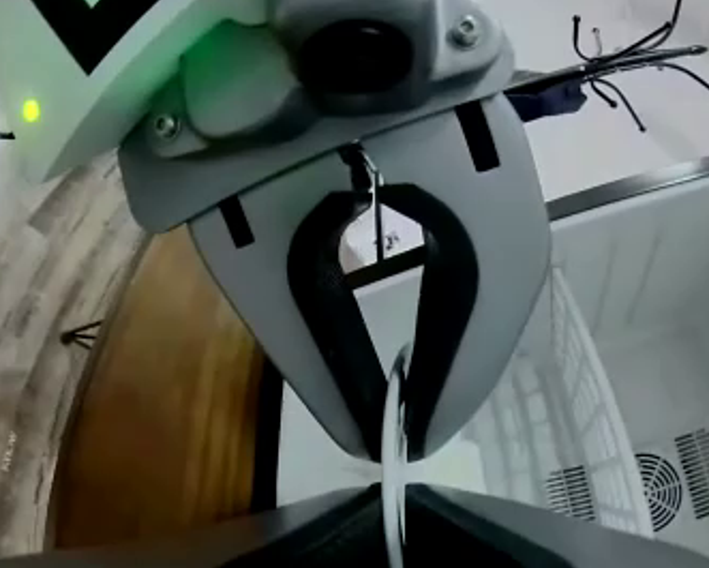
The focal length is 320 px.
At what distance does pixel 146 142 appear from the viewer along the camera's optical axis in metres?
0.10

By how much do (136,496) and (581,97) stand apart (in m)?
1.07

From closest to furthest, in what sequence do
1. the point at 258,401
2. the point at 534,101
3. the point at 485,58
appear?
1. the point at 485,58
2. the point at 258,401
3. the point at 534,101

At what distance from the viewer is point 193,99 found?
0.08 meters

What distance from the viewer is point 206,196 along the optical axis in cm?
10.0

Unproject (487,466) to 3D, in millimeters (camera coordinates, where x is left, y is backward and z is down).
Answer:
(-145, -304, 202)

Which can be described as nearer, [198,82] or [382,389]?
[198,82]

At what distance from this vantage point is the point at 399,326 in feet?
0.87

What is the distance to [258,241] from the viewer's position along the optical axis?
0.10 meters

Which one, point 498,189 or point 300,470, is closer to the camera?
point 498,189

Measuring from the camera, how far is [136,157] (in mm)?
98

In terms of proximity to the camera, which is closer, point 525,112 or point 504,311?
point 504,311

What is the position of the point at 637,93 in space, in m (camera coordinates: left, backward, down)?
(-2.774, -2.360, -2.061)

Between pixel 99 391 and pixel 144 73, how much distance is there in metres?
0.18

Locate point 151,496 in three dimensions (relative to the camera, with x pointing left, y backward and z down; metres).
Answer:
(0.138, -0.170, 0.133)

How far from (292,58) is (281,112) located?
0.044 feet

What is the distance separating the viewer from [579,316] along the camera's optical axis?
7.44 inches

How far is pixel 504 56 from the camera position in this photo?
7.4 cm

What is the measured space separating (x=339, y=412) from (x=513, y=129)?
0.358 ft

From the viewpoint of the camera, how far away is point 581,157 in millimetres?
2445

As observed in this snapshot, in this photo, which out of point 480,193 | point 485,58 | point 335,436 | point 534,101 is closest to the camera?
point 485,58

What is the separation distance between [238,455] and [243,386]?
0.06 metres

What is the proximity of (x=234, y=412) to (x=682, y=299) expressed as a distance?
455 mm
